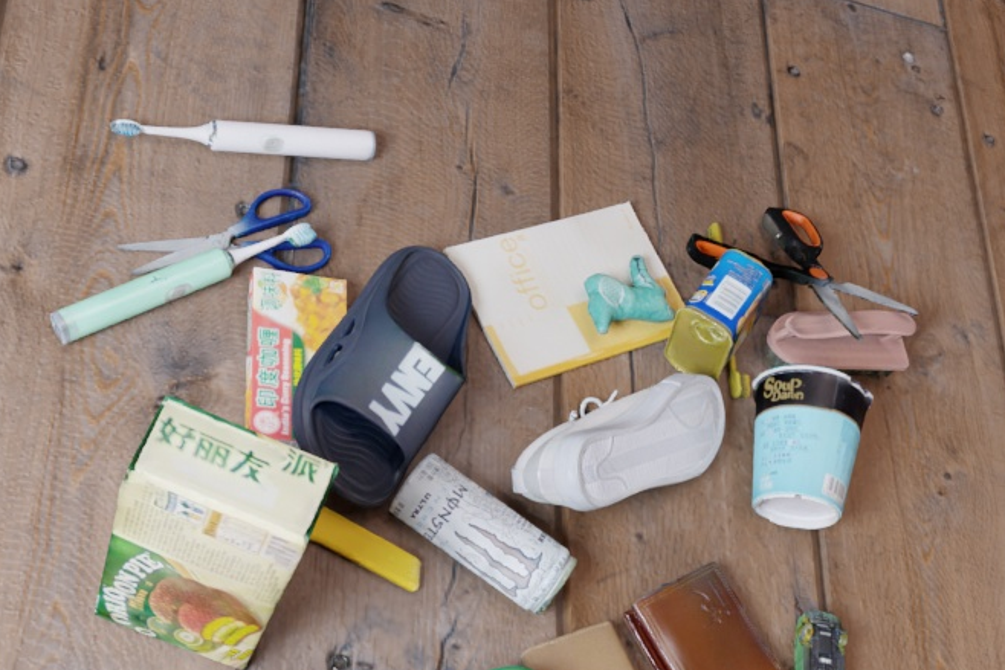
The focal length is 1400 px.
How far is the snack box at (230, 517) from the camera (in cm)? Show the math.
Opposite edges: (249, 430), (161, 640)
Real span parallel to the image plane ≈ 15.0 cm
Apparent span = √((249 - 161)² + (640 - 430)²) = 228 px
Distance from the camera = focal length · real span / apparent span = 1400 · 15.0 / 228 = 92.1 cm
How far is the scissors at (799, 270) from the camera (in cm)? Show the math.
Opposite edges: (714, 223), (910, 315)
Real span parallel to the image plane ≈ 20.6 cm
Apparent span = √((910 - 714)² + (315 - 223)²) = 217 px
Distance from the camera = focal length · real span / apparent span = 1400 · 20.6 / 217 = 132.9 cm
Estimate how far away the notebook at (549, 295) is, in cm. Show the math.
Opposite edges: (477, 318), (662, 260)
Real span parallel to the image plane ≈ 17.7 cm
Apparent span = √((662 - 477)² + (318 - 260)²) = 194 px
Distance from the camera = focal length · real span / apparent span = 1400 · 17.7 / 194 = 127.7 cm
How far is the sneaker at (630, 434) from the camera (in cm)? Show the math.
Opposite edges: (511, 478), (725, 416)
Real span parallel to the image plane ≈ 18.9 cm
Apparent span = √((725 - 511)² + (478 - 416)²) = 223 px
Distance from the camera = focal length · real span / apparent span = 1400 · 18.9 / 223 = 118.7 cm
